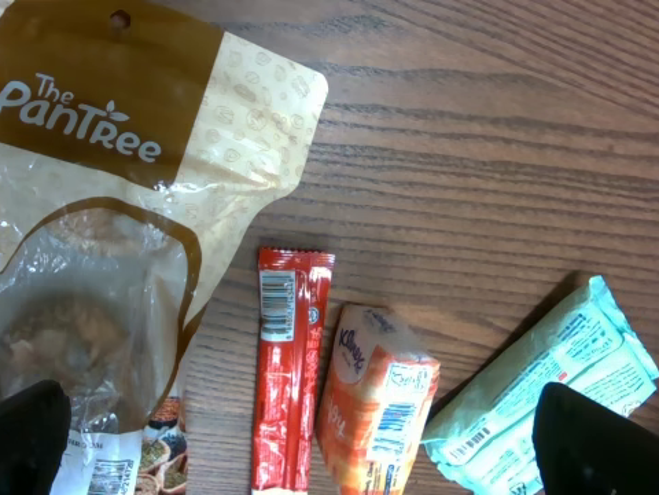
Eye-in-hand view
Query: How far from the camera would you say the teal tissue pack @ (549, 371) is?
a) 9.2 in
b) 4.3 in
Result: a
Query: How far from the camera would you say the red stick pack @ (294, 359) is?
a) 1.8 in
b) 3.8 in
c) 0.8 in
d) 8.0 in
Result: d
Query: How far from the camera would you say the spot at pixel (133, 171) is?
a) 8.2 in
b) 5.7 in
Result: b
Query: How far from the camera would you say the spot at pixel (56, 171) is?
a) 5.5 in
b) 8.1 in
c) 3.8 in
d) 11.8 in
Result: a
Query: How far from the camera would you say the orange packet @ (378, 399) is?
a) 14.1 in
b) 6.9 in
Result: b
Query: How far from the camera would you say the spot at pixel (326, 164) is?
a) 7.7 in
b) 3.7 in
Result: a
